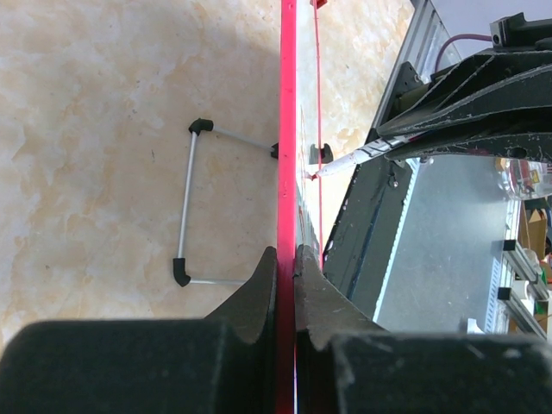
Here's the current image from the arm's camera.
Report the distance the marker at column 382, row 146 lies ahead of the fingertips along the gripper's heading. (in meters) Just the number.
0.108
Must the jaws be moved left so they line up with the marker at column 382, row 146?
No.
